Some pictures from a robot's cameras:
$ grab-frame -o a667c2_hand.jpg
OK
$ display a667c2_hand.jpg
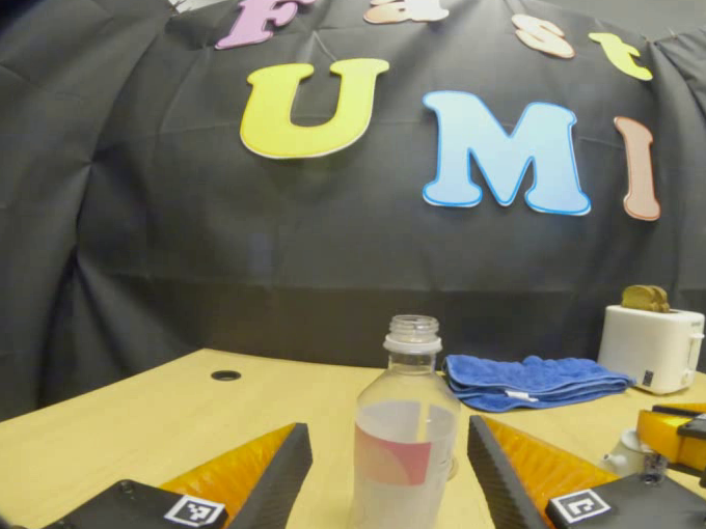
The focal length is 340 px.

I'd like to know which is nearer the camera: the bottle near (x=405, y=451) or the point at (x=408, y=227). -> The bottle near (x=405, y=451)
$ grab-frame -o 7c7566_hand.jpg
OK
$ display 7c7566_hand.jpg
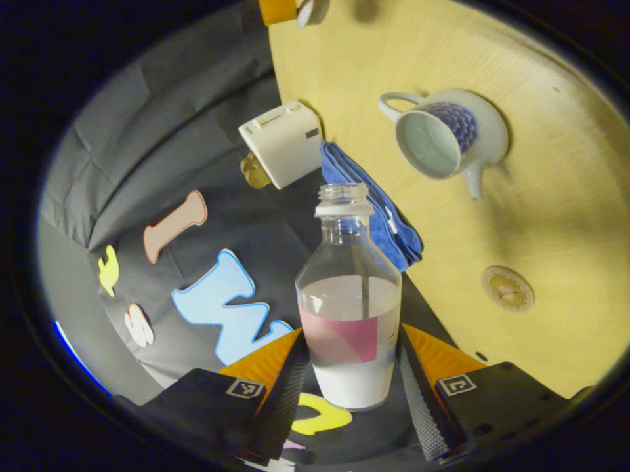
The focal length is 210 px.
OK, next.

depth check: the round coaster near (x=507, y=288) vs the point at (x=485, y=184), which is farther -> The round coaster near (x=507, y=288)
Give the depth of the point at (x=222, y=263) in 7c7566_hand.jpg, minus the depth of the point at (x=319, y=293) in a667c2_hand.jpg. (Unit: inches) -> -4.2 inches
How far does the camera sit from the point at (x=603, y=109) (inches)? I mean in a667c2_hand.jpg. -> About 23.9 inches
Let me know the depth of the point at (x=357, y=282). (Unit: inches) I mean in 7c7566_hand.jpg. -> About 3.9 inches
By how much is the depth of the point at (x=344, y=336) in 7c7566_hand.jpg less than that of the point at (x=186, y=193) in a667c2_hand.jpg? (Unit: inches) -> 24.2 inches
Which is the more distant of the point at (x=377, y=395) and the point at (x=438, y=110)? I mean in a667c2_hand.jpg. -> The point at (x=438, y=110)
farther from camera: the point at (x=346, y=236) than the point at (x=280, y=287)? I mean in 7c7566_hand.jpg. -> Nope
